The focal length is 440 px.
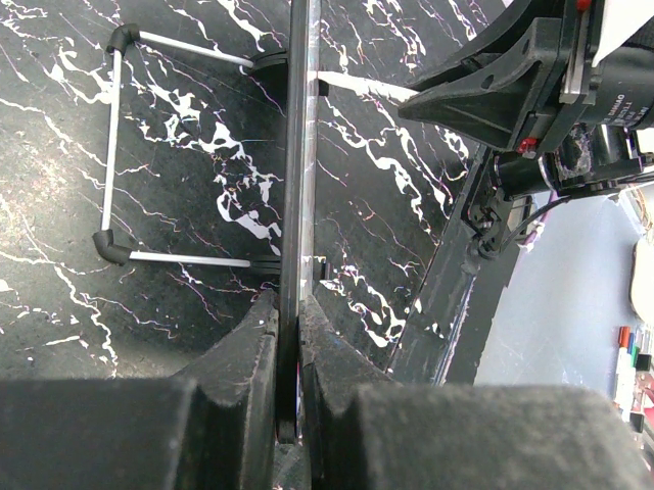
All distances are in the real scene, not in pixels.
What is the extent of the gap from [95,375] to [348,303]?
0.678 feet

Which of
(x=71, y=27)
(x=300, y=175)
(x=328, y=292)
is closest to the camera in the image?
(x=300, y=175)

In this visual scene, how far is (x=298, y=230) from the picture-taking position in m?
0.122

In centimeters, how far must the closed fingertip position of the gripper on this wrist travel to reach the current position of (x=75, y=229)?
17.3

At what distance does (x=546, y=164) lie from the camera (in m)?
0.507

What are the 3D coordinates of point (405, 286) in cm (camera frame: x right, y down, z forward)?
(7.5, 4.0, 43.3)

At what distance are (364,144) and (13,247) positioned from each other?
298mm

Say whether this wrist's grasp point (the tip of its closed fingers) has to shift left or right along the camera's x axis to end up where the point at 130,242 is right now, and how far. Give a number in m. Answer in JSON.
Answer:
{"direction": "left", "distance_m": 0.111}

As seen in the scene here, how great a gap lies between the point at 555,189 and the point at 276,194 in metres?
0.333

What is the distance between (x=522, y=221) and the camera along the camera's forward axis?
57.5 centimetres

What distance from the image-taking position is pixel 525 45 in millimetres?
226

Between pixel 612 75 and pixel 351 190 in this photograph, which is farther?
pixel 351 190

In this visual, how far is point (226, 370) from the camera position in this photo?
0.259ft

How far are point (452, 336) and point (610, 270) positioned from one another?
46.0 cm

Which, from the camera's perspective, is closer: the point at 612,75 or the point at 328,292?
the point at 612,75

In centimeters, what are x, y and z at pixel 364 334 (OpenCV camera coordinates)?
(3.2, 7.8, 39.1)

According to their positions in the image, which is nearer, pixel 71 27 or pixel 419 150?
pixel 71 27

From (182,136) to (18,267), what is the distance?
134 millimetres

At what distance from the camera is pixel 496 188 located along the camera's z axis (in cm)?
54.3

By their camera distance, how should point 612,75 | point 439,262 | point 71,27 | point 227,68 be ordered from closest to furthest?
1. point 612,75
2. point 71,27
3. point 227,68
4. point 439,262

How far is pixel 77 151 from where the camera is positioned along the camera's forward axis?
0.258 metres

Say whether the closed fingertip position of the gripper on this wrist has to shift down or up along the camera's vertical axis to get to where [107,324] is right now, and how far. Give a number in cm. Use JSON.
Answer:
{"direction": "down", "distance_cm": 2.9}

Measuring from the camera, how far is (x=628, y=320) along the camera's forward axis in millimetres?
796

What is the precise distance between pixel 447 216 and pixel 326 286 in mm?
189

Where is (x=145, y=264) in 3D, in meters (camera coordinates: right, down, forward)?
(-0.117, 0.013, 0.276)

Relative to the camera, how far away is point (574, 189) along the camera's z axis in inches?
18.98

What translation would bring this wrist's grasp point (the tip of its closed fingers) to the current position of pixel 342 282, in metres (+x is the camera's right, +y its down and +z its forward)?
(0.027, 0.013, 0.233)
